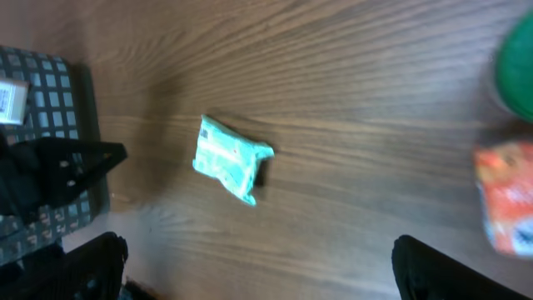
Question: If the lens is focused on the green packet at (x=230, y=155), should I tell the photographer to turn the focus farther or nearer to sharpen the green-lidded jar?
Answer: nearer

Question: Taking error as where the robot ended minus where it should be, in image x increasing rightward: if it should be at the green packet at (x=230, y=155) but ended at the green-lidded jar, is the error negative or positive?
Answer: positive

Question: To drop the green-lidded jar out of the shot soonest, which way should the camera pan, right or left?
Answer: left

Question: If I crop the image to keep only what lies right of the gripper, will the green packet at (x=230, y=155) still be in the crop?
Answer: no

